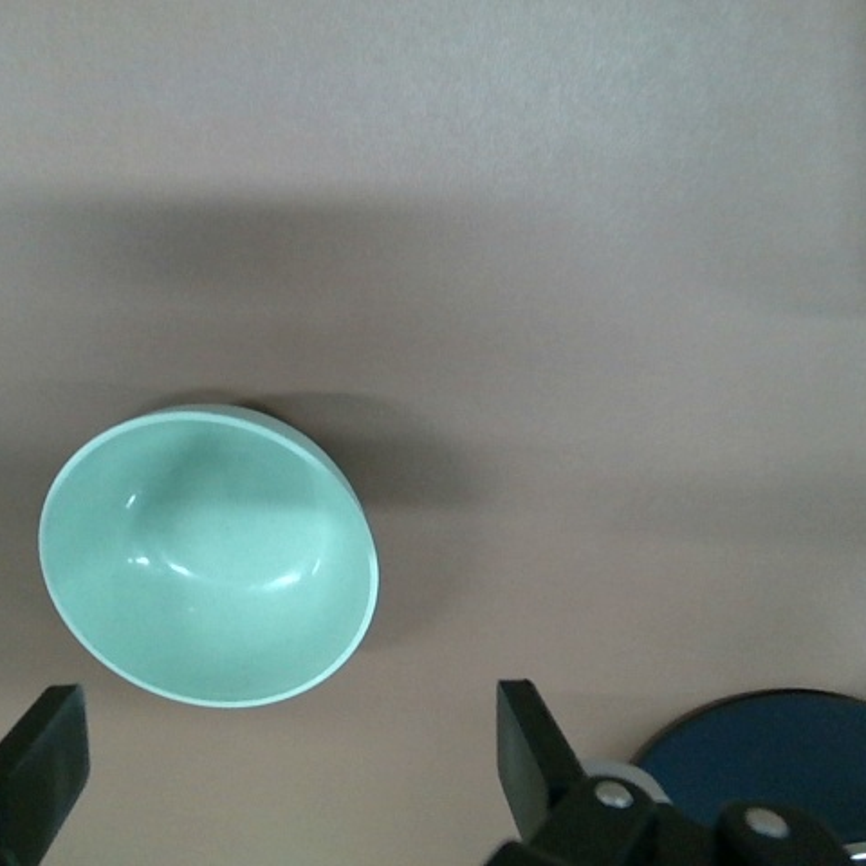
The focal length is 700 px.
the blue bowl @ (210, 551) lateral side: left
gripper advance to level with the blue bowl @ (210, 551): 16 centimeters
